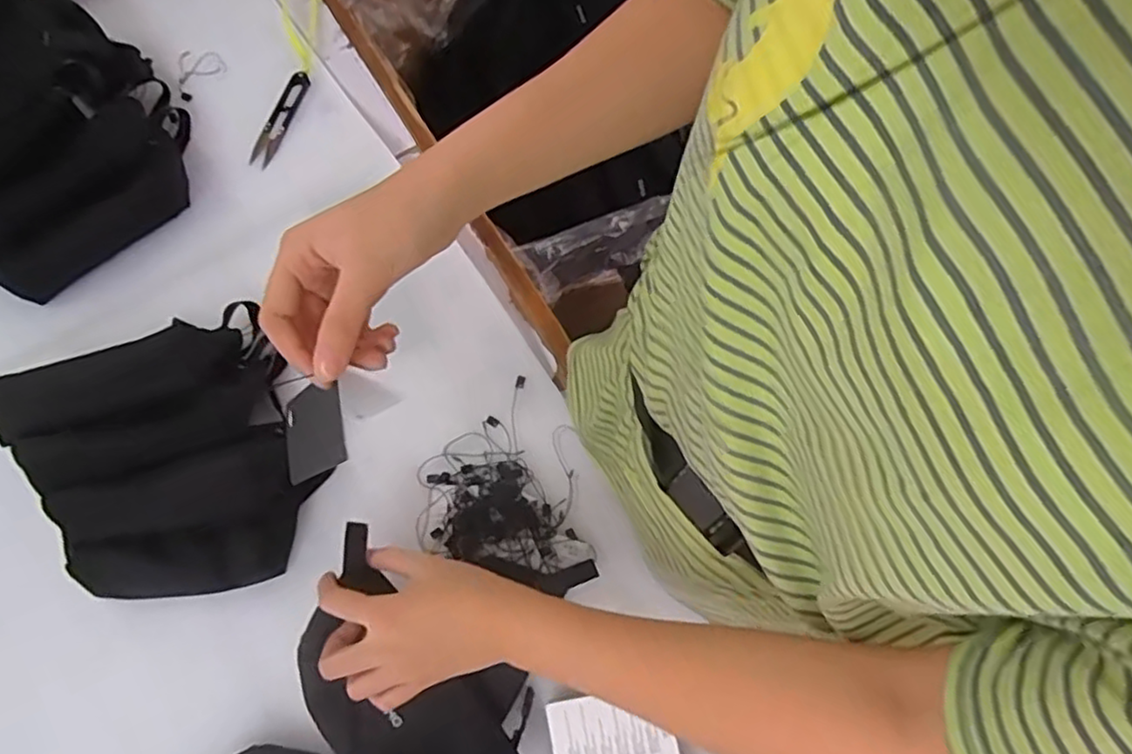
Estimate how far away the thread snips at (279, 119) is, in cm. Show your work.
Endpoints: (305, 71), (255, 165)
Physical span ≈ 10.2 cm
Apparent span = √((305 − 255)² + (165 − 71)²) = 106 px
Focal length ≈ 680 px
Distance = focal length × physical span ÷ apparent span = 680 × 10.2 ÷ 106 = 65.4 cm
